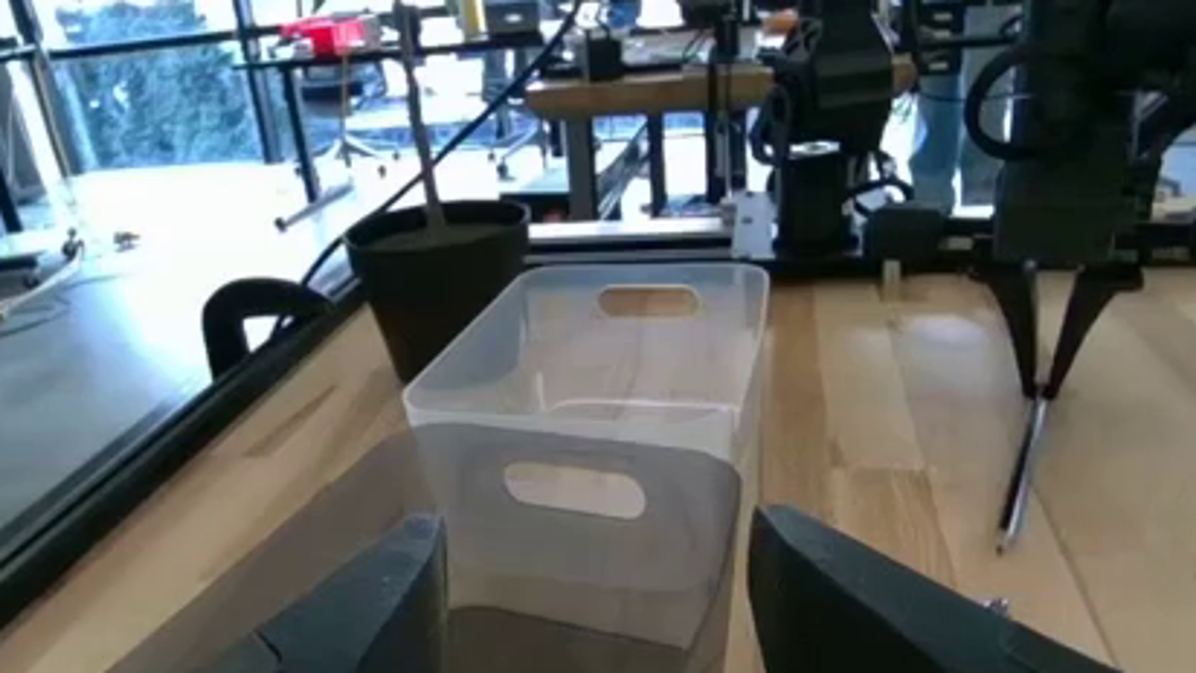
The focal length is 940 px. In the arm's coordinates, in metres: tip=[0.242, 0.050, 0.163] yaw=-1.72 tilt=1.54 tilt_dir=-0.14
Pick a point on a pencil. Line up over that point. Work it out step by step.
Pencil: pixel (1020, 459)
Where the gripper would land: below the picture
Gap right in the picture: about 0.221 m
Gap up in the picture: about 0.311 m
Picture right, in the arm's axes = (cos(yaw), sin(yaw)) = (cos(-1.72), sin(-1.72)) = (-0.149, -0.989)
Picture up, in the arm's axes = (-sin(yaw), cos(yaw)) = (0.989, -0.149)
Move = gap right * picture right + gap up * picture up = 0.221 * (-0.149, -0.989) + 0.311 * (0.989, -0.149) = (0.275, -0.265) m
Goal = tip + move = (0.242, 0.050) + (0.275, -0.265) = (0.517, -0.215) m
Length of the move = sqrt(0.275^2 + (-0.265)^2) = 0.382 m
Lined up before the move (within 0.02 m)? 0.382 >= 0.02, so no
